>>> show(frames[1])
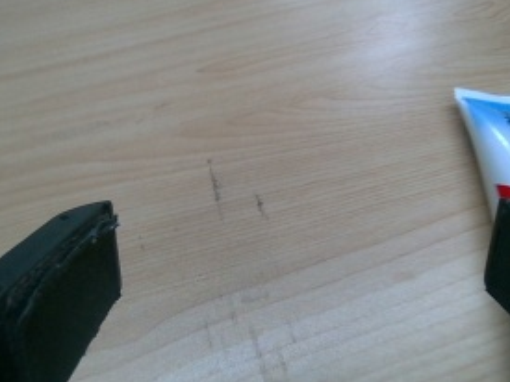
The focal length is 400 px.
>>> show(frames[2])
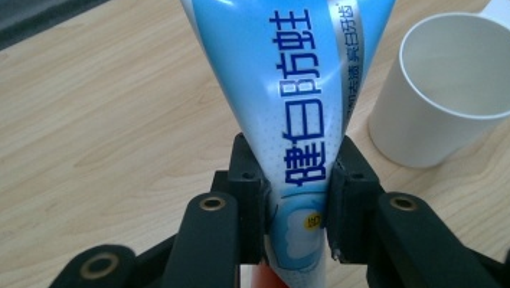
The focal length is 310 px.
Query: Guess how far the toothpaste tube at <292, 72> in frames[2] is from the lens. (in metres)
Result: Its depth is about 0.080 m.
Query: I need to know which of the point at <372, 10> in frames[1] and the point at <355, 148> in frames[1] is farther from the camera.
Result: The point at <372, 10> in frames[1], it's more distant.
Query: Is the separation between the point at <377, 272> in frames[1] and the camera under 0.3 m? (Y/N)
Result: Y
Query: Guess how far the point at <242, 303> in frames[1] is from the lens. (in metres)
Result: The point at <242, 303> in frames[1] sits about 0.184 m away.
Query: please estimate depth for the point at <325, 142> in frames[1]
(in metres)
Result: The camera is 0.235 m from the point at <325, 142> in frames[1].
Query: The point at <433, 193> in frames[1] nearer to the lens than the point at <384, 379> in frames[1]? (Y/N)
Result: N
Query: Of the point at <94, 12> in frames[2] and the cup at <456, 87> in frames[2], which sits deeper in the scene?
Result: The point at <94, 12> in frames[2], I'd say.
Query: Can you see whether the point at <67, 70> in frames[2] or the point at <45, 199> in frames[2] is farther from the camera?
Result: I think the point at <67, 70> in frames[2].
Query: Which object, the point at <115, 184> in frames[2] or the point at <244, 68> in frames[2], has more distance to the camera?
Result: The point at <115, 184> in frames[2] is further.
